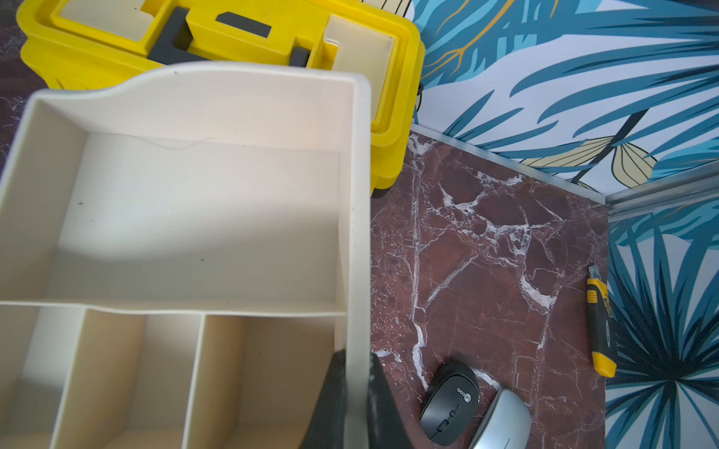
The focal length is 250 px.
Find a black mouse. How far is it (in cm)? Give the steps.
Location: (451, 408)
Edges: (429, 396), (476, 412)
Apparent size = sqrt((476 - 429)**2 + (412 - 396)**2) = 50 px
True size ~ 6.5 cm
Depth = focal length * true size / apparent size = 250 * 6.5 / 50 = 32.5 cm
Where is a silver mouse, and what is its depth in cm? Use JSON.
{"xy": [502, 424], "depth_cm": 34.1}
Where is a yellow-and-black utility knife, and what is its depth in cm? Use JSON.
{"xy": [601, 321], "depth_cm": 39.7}
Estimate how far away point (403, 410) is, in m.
0.346
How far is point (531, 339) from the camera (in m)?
0.396
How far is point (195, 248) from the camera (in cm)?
14.3
